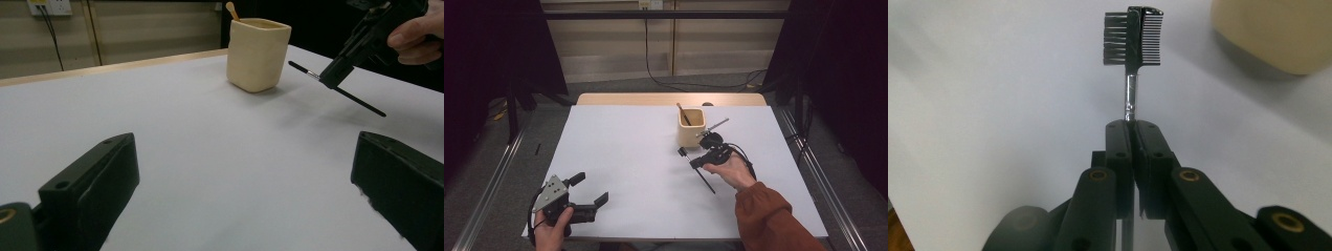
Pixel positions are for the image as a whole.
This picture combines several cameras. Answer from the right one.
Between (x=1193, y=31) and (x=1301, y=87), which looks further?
(x=1193, y=31)

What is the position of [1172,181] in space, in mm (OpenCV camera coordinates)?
(19, 17, 68)

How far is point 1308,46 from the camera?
0.12 meters

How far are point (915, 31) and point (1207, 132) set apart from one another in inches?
12.45

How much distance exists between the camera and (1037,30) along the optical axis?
0.689 ft

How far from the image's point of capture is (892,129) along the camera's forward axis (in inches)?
8.91

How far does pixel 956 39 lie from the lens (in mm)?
233

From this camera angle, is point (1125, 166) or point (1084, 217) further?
point (1125, 166)

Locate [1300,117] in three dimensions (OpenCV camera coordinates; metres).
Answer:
(0.122, -0.005, 0.144)

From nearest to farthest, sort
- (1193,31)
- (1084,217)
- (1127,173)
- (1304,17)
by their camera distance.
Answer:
(1084,217)
(1127,173)
(1304,17)
(1193,31)

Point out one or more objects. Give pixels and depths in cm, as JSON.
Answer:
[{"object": "black brush-comb", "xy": [1132, 40], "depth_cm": 8.3}]

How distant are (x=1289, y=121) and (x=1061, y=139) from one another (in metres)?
0.16

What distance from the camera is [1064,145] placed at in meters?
0.18

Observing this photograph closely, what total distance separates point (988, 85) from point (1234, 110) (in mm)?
207

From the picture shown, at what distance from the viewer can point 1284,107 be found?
0.15 meters

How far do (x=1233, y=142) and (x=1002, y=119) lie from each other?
182mm

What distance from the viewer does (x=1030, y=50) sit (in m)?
0.21

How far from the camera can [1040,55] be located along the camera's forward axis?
0.666 feet
